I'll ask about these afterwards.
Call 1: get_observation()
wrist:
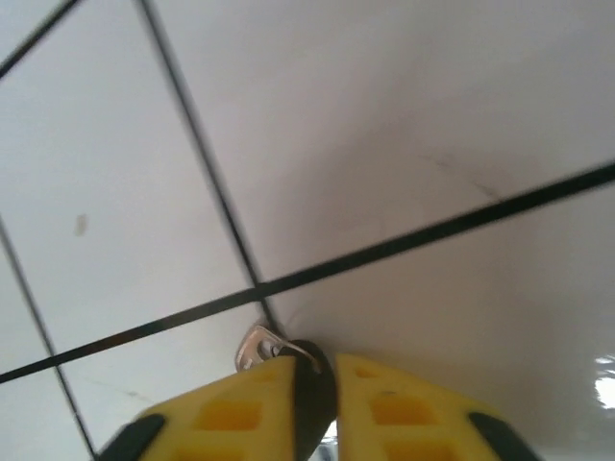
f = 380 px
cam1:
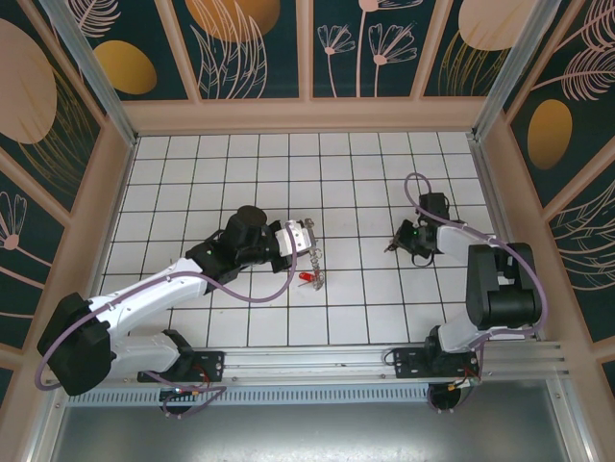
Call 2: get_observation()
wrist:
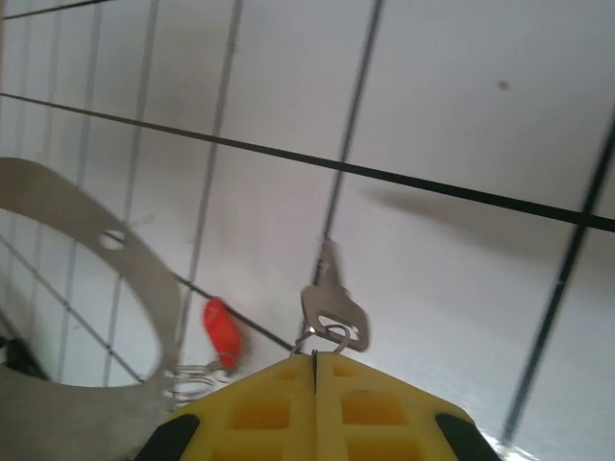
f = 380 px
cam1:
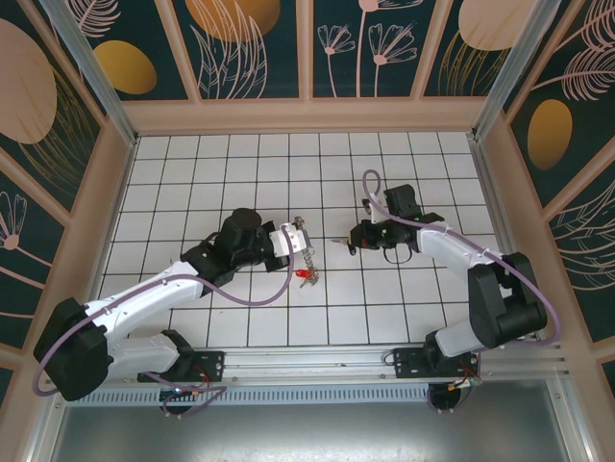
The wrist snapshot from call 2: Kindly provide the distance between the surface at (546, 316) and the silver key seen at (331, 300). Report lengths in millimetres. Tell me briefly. Best guess: 91 mm.
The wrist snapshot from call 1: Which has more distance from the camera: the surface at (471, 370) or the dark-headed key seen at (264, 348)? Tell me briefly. I think the dark-headed key seen at (264, 348).
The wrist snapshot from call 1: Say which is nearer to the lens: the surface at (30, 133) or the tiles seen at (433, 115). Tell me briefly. Should be the tiles seen at (433, 115).
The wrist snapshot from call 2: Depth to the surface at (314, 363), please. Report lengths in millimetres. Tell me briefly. Depth: 82 mm.
